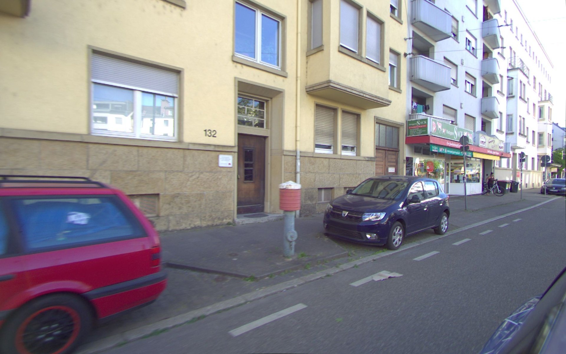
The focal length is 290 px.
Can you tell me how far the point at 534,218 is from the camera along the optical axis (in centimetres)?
1081

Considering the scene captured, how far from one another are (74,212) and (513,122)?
33.9m

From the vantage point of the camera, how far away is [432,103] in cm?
1647

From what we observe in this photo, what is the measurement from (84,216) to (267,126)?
700 centimetres

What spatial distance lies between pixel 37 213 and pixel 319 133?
8816mm

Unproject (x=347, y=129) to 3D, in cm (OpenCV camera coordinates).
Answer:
(264, -166, 1138)

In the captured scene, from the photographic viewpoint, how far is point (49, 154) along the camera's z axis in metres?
5.33

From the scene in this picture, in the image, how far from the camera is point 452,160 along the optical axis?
20.0 m

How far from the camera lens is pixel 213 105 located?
7.51 metres

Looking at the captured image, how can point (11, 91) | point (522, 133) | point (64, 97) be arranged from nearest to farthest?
point (11, 91)
point (64, 97)
point (522, 133)

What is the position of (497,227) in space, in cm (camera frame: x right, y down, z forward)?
(647, 155, 868)

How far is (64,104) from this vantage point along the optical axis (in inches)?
217

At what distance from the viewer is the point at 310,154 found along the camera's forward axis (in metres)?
9.80

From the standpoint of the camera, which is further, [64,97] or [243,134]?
[243,134]

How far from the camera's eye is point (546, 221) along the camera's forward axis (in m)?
9.86

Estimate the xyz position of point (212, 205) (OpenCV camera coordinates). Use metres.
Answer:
(-1.69, 0.78, 7.45)

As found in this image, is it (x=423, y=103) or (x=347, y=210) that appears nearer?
(x=347, y=210)

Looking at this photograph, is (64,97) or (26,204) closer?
(26,204)

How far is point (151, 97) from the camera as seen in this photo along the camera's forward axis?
268 inches

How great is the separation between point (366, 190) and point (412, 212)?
3.75ft

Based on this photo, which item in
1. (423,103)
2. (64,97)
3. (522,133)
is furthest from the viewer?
(522,133)

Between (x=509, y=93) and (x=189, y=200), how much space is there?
31171mm

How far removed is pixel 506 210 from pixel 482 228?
224 inches
